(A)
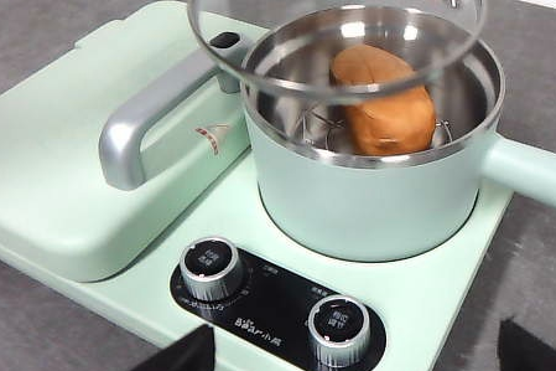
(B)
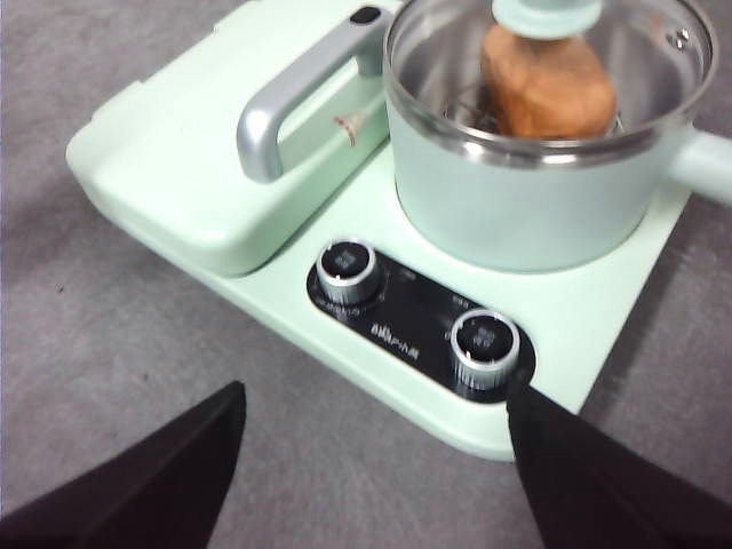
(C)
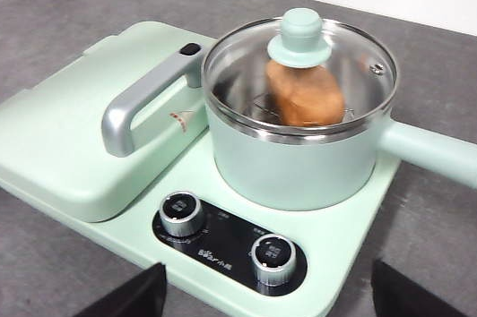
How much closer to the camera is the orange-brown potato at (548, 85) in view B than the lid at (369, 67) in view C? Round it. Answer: 8 cm
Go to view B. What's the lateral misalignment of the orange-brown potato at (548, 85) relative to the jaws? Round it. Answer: right by 8 cm
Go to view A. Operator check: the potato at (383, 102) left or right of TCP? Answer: right
